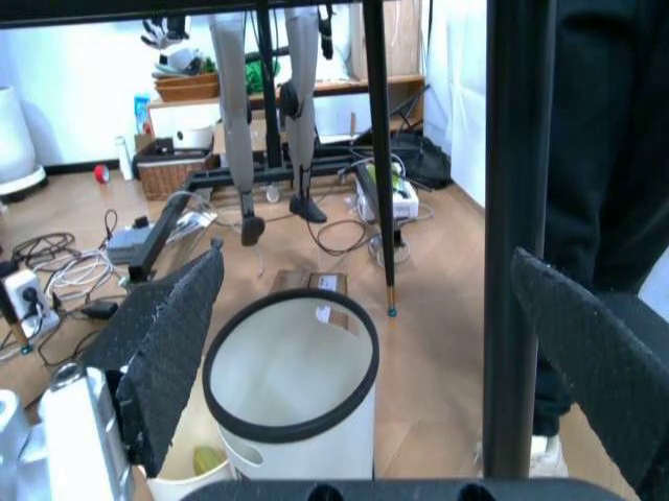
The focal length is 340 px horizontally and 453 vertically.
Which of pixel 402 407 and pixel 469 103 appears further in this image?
pixel 469 103

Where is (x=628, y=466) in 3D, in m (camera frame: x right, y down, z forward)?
(0.073, 0.039, 0.083)

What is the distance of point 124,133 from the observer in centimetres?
244.4

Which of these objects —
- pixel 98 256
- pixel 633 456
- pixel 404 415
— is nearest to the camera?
pixel 633 456

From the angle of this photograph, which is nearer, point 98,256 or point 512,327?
point 512,327

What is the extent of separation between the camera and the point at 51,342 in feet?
3.828

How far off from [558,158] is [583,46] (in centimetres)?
13.1

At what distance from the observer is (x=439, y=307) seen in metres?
1.211

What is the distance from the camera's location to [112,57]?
2.288m

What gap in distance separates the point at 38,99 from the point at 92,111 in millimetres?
345

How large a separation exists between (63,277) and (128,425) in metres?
1.828

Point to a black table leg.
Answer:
[518, 240]

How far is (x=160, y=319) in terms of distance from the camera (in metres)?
0.080

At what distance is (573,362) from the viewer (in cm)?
9.7

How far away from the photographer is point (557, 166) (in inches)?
22.78

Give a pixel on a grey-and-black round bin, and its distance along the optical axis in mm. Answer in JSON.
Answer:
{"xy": [293, 387], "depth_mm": 579}

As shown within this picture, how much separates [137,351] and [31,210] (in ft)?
8.921

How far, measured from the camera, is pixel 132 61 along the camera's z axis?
2303mm

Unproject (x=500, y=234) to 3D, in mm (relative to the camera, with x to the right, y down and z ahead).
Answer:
(146, -12, 295)
